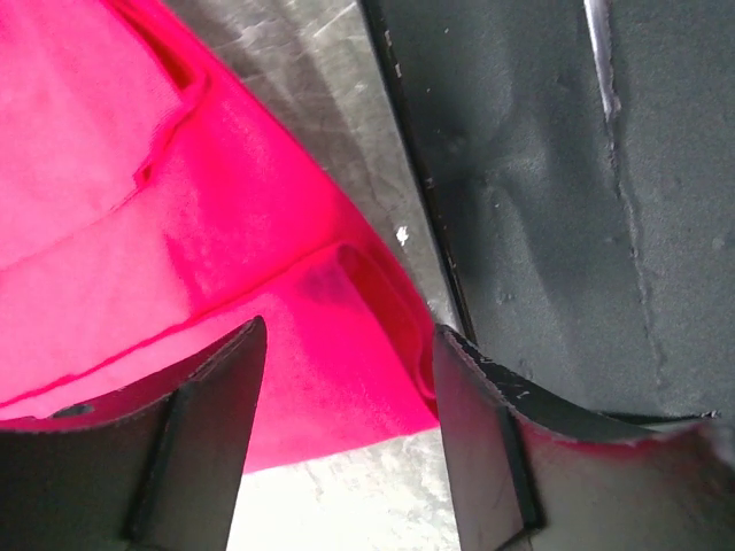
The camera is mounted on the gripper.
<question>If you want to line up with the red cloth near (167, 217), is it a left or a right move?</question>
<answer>Left.</answer>
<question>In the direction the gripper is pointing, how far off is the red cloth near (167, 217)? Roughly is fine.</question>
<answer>2 inches.</answer>
